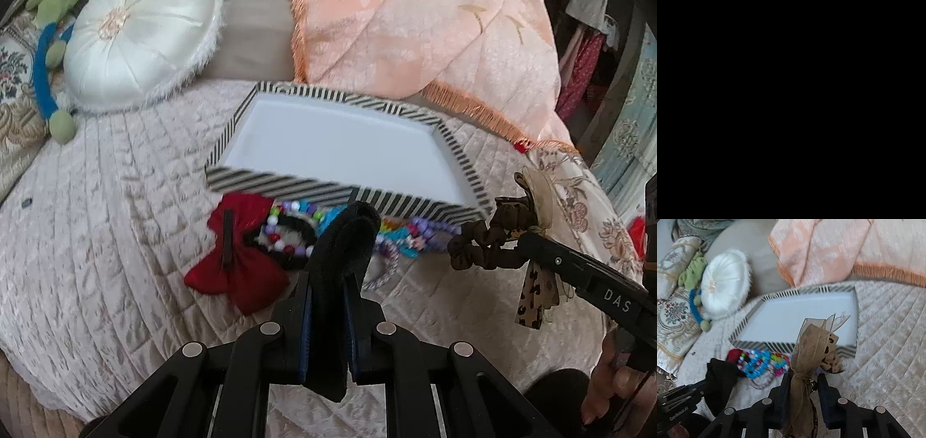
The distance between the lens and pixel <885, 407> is 11 centimeters.
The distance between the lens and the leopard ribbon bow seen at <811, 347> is 10 centimeters.
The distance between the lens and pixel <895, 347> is 18 centimeters.
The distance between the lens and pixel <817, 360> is 10 centimeters.
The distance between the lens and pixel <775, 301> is 47 centimeters.
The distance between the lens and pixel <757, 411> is 6 centimeters.
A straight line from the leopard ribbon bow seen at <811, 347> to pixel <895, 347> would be 20 centimeters long.
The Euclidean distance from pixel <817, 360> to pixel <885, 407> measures 14 centimeters.
